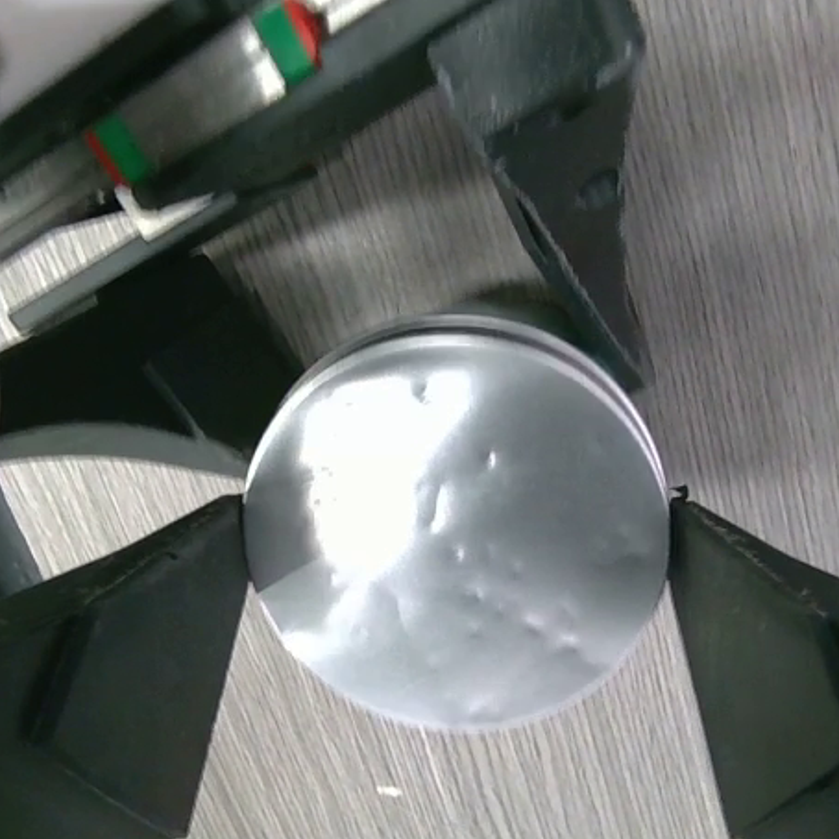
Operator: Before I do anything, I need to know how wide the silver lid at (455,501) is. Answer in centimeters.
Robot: 8.0 centimeters
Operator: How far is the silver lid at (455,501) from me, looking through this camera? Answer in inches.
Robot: 5.3 inches
